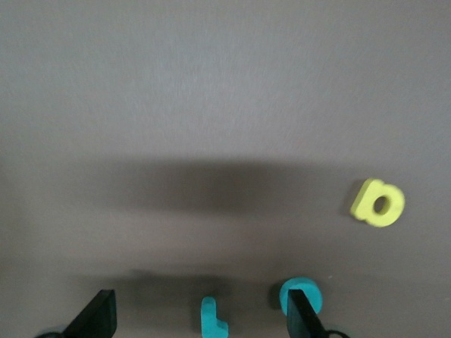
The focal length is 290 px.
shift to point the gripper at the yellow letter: right 98 mm / up 59 mm
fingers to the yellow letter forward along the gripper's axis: 8 mm
